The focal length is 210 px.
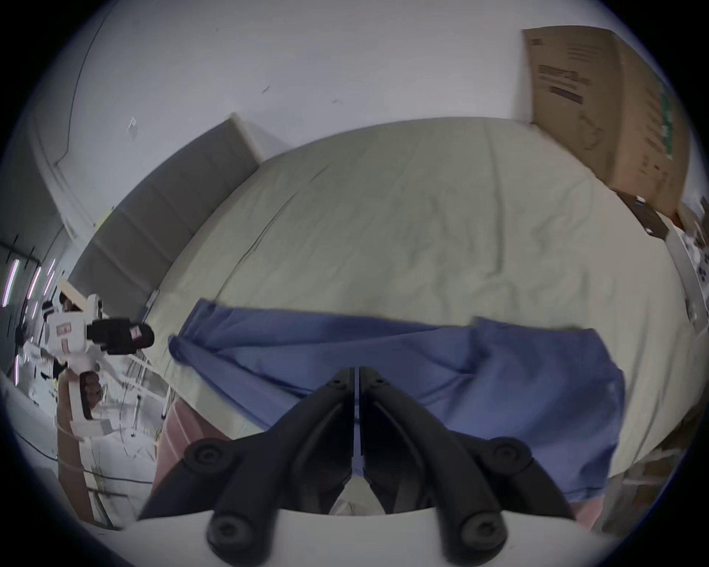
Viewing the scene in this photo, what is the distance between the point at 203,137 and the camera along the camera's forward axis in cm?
66.2

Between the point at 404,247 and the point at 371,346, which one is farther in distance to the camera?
the point at 404,247

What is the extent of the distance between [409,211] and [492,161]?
0.974 ft

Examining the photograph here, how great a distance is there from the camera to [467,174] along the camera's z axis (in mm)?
369

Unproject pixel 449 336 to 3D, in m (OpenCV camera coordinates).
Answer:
(0.100, 0.055, 0.202)

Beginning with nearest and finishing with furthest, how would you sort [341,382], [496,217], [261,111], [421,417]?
[421,417] → [341,382] → [496,217] → [261,111]

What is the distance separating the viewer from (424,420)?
61 millimetres

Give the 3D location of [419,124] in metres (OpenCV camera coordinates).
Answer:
(0.265, -0.646, 0.664)

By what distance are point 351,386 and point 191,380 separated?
0.361m

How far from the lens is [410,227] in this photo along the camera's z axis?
1.051 ft

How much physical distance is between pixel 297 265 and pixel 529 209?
1.386ft

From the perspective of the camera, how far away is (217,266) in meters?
0.448

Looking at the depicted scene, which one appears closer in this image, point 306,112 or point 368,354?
point 368,354

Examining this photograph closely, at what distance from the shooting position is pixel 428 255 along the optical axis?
27.8 centimetres

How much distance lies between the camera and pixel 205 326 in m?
0.325

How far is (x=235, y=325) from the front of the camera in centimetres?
30.0

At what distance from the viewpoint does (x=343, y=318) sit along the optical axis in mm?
259

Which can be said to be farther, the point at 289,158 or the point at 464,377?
the point at 289,158

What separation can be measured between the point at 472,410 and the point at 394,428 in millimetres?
145

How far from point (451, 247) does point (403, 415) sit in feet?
0.855

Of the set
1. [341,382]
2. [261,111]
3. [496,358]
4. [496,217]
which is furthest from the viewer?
[261,111]

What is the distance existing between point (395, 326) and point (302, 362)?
11.4cm

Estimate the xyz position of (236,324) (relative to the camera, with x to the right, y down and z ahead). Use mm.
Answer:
(-190, 65, 302)
